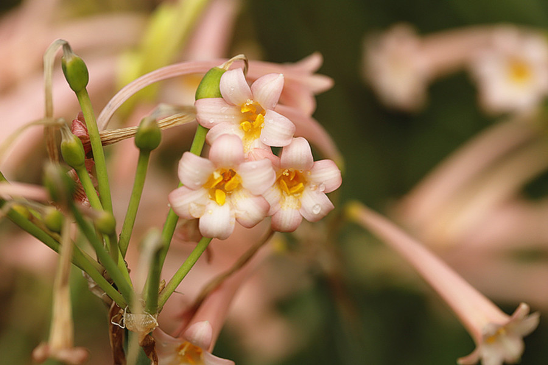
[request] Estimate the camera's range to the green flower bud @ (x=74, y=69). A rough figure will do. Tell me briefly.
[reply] The camera sees the green flower bud @ (x=74, y=69) at a depth of 15 centimetres.
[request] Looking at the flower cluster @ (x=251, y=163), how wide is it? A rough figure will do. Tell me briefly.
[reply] The estimated width of the flower cluster @ (x=251, y=163) is 3 centimetres.
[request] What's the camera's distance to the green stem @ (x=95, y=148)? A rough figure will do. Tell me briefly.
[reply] The z-distance from the camera to the green stem @ (x=95, y=148) is 15 centimetres.
